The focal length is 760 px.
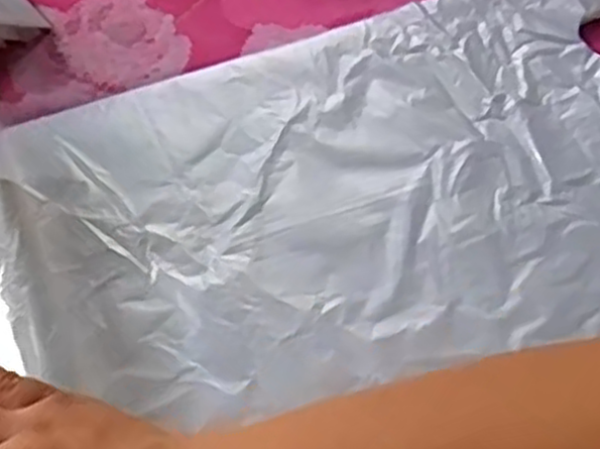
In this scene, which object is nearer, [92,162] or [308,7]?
[92,162]

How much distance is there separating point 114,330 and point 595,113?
313 millimetres

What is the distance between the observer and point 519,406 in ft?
0.86

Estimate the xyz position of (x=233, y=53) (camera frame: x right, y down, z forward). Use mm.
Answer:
(-42, -107, 473)

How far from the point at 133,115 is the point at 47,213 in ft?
0.25

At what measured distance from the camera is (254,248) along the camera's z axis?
40.8cm

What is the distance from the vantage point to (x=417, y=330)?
0.40 m

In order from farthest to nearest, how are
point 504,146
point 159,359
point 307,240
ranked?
point 504,146, point 307,240, point 159,359

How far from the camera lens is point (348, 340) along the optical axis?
0.39 m

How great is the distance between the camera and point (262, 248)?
408 mm

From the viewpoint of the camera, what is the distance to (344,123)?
1.483 feet

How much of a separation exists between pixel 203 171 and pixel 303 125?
67mm

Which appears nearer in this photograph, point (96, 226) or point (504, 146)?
point (96, 226)

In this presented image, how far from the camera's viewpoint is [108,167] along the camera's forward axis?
16.53 inches

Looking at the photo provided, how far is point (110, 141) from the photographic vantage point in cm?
42.7

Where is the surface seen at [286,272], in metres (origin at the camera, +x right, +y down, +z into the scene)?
(-0.007, 0.025, 0.404)

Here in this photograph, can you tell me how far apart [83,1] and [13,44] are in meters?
0.06

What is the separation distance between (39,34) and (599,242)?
13.90 inches

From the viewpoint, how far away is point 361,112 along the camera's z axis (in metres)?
0.46

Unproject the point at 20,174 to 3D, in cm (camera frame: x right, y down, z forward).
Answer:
(-15.2, -2.7, 40.8)

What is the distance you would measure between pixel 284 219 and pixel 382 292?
0.07 metres

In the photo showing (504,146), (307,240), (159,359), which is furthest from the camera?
(504,146)

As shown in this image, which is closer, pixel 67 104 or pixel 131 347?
pixel 131 347
